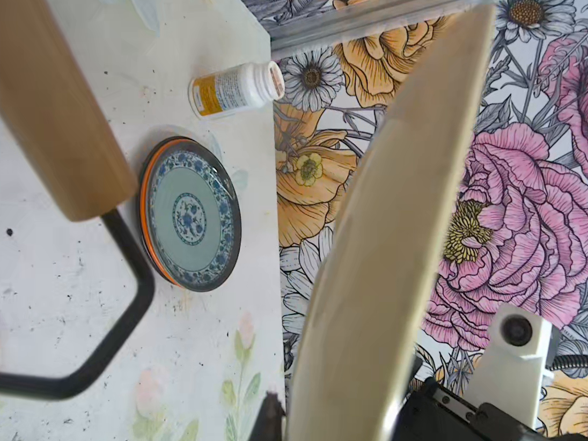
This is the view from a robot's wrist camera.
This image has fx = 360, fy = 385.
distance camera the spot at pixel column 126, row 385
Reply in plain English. Maybe 32.5 cm.
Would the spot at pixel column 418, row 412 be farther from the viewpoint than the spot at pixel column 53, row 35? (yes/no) yes
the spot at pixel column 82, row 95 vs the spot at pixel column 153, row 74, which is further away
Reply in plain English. The spot at pixel column 153, row 74, it's more distant.
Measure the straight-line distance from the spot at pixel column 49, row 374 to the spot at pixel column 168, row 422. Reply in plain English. Estimated: 14.3 cm.
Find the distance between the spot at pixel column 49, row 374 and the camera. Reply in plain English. Looks like 26.4 cm.
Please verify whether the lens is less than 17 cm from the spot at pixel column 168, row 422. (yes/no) no
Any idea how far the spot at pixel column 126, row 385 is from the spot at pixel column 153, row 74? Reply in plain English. Somewhere around 28.6 cm.
